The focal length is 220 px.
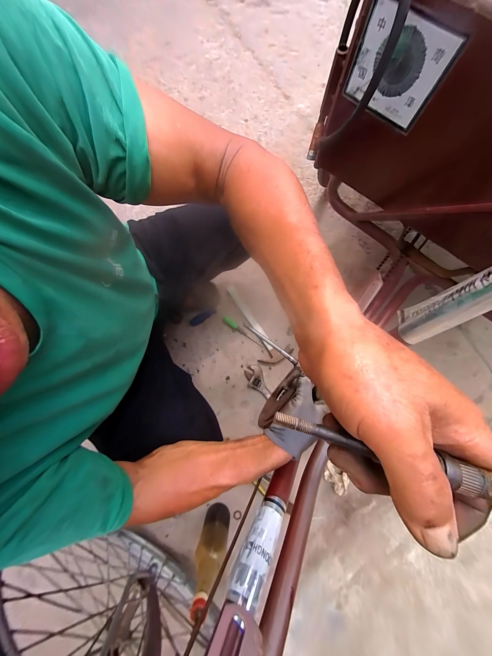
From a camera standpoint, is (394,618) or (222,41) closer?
(394,618)

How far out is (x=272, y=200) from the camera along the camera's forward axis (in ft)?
0.669

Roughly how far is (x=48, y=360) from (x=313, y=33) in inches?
81.95

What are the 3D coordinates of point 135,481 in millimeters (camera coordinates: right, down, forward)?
(-160, 221, 313)

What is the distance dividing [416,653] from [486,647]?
175 millimetres

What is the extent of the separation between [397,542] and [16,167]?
1082 mm

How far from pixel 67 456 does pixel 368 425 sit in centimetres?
32.7

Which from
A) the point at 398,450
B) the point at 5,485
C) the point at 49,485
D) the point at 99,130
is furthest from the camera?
the point at 49,485

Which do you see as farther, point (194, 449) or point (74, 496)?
point (194, 449)

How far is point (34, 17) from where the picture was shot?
0.431ft

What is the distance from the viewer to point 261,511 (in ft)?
0.954

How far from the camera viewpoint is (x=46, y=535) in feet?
0.728

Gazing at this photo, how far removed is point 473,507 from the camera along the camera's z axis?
4.67 inches

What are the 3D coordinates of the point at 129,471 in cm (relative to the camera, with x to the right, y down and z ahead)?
(-17.2, 21.3, 32.3)

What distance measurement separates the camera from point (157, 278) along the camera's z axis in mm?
479

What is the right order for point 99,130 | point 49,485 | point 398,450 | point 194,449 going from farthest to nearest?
point 194,449 > point 49,485 > point 99,130 > point 398,450

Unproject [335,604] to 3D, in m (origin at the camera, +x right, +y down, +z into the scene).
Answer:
(0.257, 0.796, 0.626)

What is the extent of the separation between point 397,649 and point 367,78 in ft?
4.213

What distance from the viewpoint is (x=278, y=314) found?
832 mm

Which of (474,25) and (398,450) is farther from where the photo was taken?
(474,25)

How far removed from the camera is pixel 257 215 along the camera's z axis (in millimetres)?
213

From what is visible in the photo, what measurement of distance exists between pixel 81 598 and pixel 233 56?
2077 millimetres

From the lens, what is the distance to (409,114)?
32.6 cm
